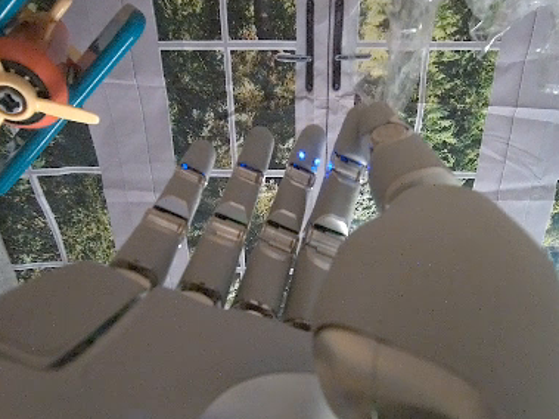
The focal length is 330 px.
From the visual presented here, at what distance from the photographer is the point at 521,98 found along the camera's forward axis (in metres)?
0.544

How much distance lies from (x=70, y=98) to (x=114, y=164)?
32.3cm

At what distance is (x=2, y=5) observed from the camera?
30.6cm

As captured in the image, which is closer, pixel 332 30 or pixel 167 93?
pixel 332 30

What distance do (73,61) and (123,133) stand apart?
0.242 meters

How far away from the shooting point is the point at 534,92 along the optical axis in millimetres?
539

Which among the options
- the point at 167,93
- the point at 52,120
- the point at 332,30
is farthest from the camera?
the point at 167,93

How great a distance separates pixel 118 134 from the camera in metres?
0.643

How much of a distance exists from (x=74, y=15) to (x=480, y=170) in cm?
73.8

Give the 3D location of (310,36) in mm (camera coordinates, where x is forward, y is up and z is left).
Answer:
(548, 258, -53)

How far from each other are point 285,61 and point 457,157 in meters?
0.343

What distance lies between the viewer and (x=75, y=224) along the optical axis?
0.717 metres

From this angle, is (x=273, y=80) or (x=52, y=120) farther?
(x=273, y=80)

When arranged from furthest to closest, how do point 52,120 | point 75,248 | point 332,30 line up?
1. point 75,248
2. point 332,30
3. point 52,120

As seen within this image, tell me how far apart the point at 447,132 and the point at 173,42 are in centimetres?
49.1

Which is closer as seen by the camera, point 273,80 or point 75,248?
point 273,80

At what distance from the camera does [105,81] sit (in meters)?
0.614

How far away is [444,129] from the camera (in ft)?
1.871

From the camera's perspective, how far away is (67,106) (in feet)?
1.085

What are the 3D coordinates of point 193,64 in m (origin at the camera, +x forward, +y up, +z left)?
(0.585, 0.226, 0.143)

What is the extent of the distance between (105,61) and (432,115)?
49.1cm

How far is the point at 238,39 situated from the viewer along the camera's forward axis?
56.2 centimetres

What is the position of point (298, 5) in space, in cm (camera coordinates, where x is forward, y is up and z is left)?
(53.7, 29.6, -3.3)
